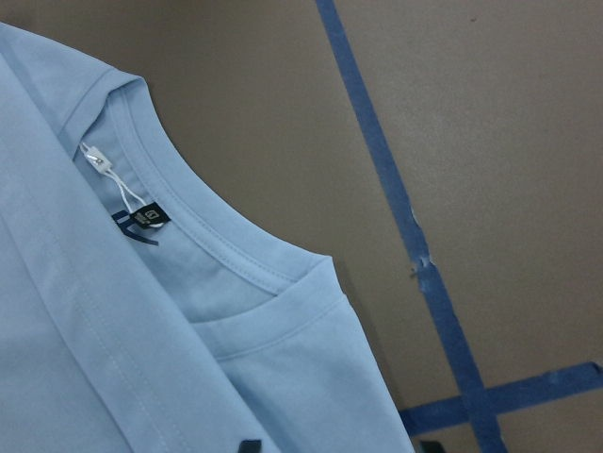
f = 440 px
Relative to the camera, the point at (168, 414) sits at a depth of 7.1 inches.
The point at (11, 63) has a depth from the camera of 11.3 inches.
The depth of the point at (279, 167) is 8.9 inches.
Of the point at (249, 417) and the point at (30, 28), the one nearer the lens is the point at (249, 417).
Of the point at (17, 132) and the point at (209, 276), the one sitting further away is the point at (17, 132).
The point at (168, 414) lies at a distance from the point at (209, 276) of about 2.4 inches.
